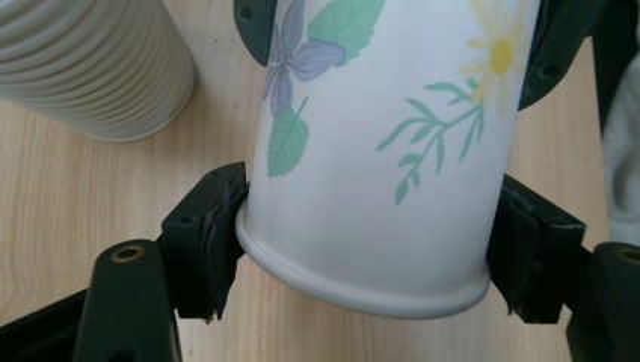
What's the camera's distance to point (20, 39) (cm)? About 8.5 cm
